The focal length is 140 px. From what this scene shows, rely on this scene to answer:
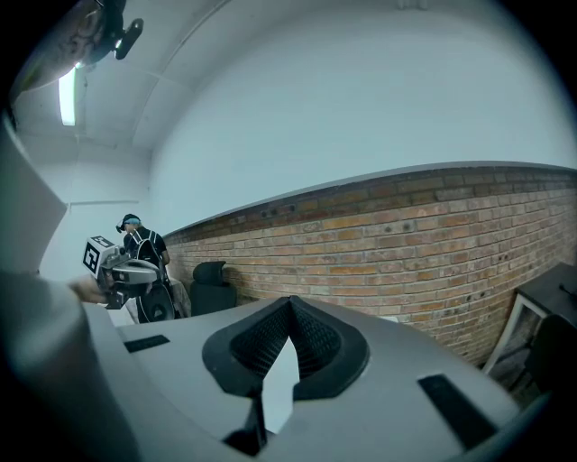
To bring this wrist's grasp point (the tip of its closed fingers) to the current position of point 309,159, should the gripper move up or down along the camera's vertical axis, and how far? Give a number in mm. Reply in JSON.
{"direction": "up", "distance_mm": 352}

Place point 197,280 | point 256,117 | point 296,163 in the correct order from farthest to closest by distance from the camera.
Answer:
point 197,280 → point 256,117 → point 296,163

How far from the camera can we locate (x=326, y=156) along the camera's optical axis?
1.602 feet

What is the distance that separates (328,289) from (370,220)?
413 millimetres

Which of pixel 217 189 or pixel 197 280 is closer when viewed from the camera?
pixel 217 189

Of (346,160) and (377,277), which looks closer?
(346,160)

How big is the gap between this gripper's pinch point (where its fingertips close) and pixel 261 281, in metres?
0.856

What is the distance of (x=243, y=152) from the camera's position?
66.9cm

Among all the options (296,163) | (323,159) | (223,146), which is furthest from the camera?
(223,146)

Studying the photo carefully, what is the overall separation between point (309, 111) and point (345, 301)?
945 mm

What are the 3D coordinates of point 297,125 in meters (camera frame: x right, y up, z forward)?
(0.039, 0.474, 0.521)

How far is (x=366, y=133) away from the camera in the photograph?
40.7 centimetres

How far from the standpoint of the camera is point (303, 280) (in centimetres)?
75.2

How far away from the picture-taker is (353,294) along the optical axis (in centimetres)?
62.9

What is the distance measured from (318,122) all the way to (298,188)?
30.1cm

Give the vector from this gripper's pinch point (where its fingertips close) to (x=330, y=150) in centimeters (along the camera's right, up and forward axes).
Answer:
(16.9, 37.4, 37.2)

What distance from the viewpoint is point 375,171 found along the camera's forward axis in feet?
1.371

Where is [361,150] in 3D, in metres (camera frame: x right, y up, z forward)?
(0.266, 0.302, 0.428)

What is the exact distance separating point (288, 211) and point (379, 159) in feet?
1.628

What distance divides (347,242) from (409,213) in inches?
12.42

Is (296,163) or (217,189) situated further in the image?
(217,189)

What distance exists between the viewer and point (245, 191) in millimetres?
689

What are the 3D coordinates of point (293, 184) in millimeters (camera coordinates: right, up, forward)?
(18, 203, 567)

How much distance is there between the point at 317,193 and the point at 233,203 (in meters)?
0.472

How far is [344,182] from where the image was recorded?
0.537 metres

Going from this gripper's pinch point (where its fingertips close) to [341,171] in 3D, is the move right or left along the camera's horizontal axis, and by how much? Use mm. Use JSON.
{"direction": "right", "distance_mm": 203}

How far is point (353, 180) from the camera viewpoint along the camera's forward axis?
50.8 cm
